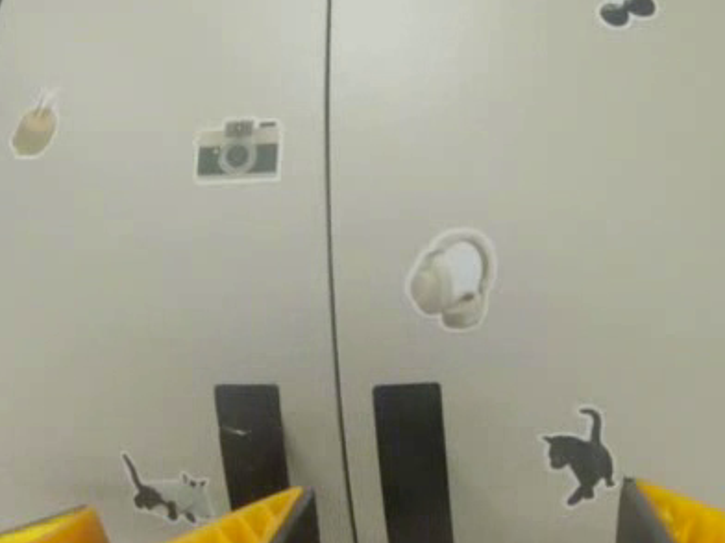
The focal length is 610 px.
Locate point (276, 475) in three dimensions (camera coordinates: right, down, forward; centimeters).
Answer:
(-3.8, 9.5, 23.0)

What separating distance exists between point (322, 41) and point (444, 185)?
0.11 meters

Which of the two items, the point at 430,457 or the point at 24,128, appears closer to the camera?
the point at 430,457

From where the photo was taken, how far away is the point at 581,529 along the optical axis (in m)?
0.24

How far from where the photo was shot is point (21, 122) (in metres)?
0.30

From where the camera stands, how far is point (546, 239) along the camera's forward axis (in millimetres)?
253

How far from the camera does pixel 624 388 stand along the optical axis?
0.789 ft

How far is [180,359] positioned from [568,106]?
231 mm

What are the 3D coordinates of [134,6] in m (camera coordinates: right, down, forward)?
(-0.142, -0.173, 0.299)

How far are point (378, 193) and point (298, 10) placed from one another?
0.413ft

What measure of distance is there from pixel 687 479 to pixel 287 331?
7.99 inches

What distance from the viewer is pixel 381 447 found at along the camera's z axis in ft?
0.74

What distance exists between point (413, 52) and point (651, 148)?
13.0 cm

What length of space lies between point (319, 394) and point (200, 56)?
20.4cm

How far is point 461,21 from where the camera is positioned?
27.3 cm

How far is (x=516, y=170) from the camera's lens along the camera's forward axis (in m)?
0.26

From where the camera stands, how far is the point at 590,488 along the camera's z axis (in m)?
0.24

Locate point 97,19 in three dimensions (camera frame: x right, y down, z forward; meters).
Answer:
(-0.167, -0.167, 0.301)

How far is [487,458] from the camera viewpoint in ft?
0.81
